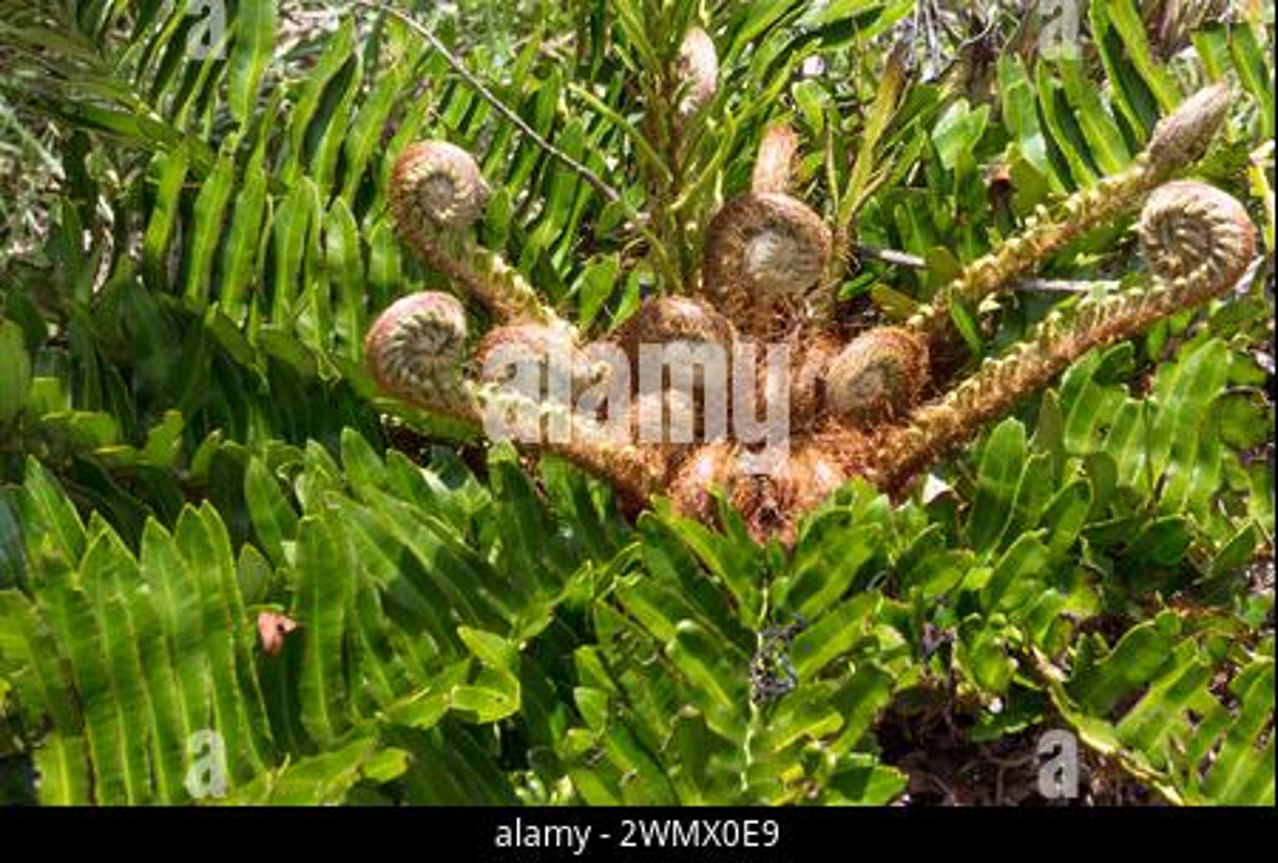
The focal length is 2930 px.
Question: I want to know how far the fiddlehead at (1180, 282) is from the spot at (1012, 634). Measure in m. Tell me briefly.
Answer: I'd say 0.18 meters.

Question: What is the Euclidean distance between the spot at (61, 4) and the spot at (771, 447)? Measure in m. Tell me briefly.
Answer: My estimate is 0.48 meters.

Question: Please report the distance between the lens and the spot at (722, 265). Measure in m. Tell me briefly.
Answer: Approximately 1.50 meters.

